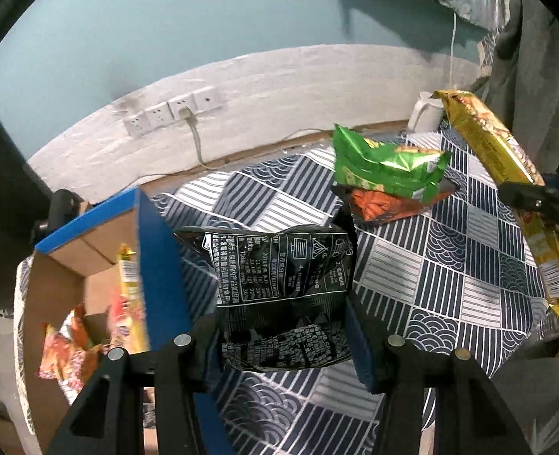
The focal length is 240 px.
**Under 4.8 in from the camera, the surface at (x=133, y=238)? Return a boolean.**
False

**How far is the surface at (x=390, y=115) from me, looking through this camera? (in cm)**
90.5

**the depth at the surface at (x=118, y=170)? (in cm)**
75.2

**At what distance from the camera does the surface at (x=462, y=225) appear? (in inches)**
11.8

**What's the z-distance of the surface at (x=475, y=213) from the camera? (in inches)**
12.1

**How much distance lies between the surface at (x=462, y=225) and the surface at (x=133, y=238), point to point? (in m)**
0.493

